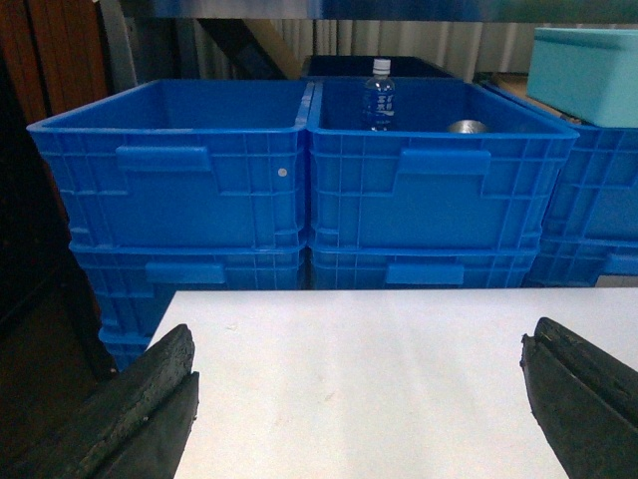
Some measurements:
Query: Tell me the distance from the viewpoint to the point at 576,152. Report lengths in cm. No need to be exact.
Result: Approximately 51 centimeters
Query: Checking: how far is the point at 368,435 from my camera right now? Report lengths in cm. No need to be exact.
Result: Approximately 36 centimeters
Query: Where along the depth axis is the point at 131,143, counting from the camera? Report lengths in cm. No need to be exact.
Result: Approximately 45 centimeters
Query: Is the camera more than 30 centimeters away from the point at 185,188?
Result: Yep
